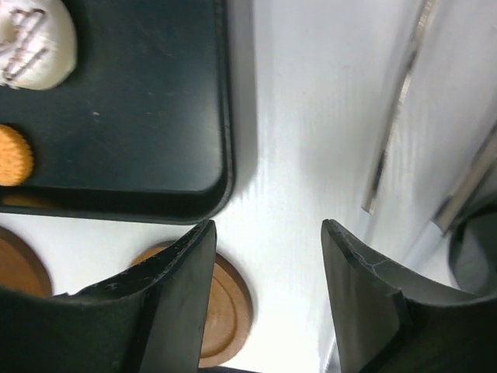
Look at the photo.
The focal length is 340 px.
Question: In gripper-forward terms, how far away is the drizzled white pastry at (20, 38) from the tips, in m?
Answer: 0.117m

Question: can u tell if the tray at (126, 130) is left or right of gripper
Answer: left

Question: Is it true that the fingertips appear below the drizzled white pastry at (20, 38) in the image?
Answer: yes

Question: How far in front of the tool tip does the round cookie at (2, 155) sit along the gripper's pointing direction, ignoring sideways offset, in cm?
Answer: 9.9cm

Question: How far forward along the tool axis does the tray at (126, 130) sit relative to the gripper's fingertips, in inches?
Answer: 4.0in

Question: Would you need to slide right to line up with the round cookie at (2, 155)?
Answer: no

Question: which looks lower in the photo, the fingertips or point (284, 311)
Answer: point (284, 311)

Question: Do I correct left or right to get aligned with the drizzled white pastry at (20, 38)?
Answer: left

